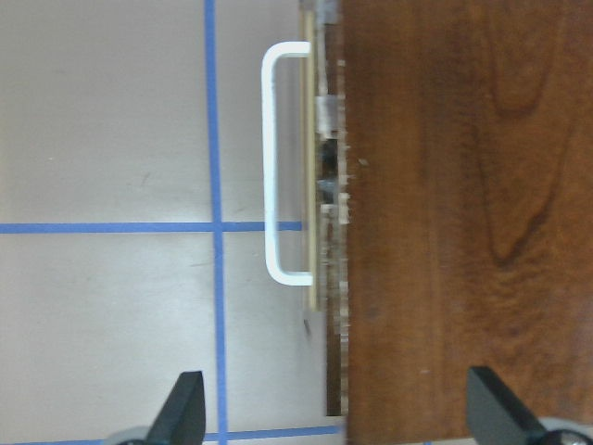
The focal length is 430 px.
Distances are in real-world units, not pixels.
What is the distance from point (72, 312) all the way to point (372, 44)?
0.388 metres

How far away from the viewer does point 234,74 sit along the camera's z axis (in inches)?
16.92

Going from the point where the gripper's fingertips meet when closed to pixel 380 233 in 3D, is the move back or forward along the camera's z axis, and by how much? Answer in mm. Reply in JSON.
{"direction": "forward", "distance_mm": 109}

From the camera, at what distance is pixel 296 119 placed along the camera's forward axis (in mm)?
443

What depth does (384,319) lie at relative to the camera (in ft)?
0.901

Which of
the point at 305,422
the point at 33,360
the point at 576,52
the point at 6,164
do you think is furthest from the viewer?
the point at 305,422

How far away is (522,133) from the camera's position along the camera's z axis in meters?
0.272

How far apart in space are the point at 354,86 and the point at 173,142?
0.770ft

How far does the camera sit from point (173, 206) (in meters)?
0.440

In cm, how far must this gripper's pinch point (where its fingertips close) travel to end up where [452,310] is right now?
14.7

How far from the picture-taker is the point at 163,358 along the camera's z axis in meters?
0.459

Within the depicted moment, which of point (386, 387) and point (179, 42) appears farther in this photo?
point (179, 42)

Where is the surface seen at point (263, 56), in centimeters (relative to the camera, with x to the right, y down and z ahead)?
(-3.5, -16.8, 43.0)

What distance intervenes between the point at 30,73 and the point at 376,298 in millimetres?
384

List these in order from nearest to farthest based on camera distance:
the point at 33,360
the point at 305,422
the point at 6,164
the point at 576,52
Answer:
the point at 576,52
the point at 6,164
the point at 33,360
the point at 305,422

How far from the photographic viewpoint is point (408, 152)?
0.265m

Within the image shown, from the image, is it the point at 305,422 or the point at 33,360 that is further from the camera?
the point at 305,422

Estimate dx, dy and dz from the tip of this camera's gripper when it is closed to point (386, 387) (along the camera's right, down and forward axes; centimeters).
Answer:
(4.5, 4.8, 11.9)

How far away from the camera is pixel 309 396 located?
48.7cm

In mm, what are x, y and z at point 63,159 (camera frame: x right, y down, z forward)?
(-231, -63, 422)

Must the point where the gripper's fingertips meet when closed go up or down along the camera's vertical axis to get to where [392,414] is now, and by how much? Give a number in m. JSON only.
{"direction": "down", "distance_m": 0.067}

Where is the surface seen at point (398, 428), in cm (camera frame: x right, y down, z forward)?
(6.6, 13.4, 28.2)

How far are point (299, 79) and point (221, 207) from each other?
0.153m

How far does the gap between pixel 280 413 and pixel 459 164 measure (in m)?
0.353

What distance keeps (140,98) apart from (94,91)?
4.4 cm

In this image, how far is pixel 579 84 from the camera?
0.893ft

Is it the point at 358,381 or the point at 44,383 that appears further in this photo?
the point at 44,383
